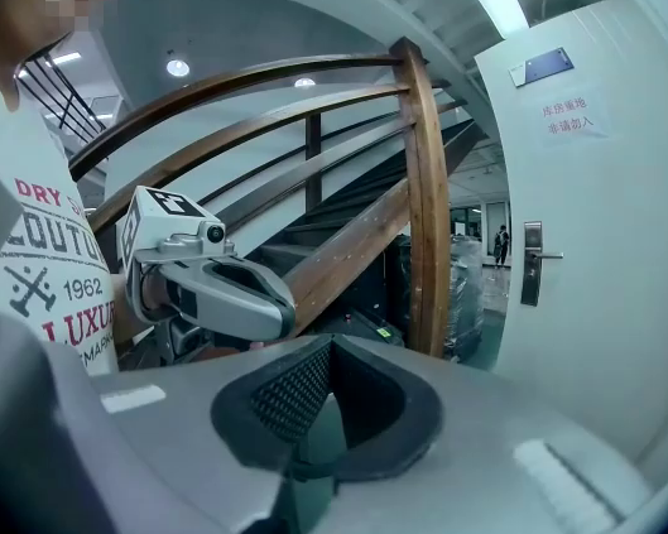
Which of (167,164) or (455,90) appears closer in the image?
(167,164)

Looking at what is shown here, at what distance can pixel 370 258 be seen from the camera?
2.753ft

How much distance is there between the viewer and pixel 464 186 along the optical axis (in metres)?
3.661

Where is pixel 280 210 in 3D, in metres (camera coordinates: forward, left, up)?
(2.019, 0.595, 0.625)

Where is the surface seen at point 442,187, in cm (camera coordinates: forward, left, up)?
(83.3, -55.4, 39.4)

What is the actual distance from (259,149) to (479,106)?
233.7cm

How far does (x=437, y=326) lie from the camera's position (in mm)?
924

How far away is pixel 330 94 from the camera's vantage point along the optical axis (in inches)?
20.93

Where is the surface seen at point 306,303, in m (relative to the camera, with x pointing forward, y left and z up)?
(0.710, 0.103, -0.138)

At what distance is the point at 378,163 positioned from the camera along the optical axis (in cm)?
253.2

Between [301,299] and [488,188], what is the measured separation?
4.984 m

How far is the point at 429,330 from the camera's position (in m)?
0.919

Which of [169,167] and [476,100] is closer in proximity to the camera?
[169,167]

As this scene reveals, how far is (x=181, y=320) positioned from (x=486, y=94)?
2.391 m

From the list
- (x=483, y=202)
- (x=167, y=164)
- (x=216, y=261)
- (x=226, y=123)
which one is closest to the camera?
(x=216, y=261)

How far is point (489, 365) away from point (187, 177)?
130.38 inches

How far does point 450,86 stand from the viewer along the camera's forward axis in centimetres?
103.0

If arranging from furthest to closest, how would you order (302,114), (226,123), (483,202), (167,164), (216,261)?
(483,202)
(226,123)
(302,114)
(167,164)
(216,261)

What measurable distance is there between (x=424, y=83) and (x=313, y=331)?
1418mm

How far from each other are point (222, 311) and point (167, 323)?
94 mm

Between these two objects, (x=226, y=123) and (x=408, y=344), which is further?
(x=226, y=123)

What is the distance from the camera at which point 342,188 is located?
2.165 metres

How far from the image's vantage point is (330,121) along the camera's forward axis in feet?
6.689
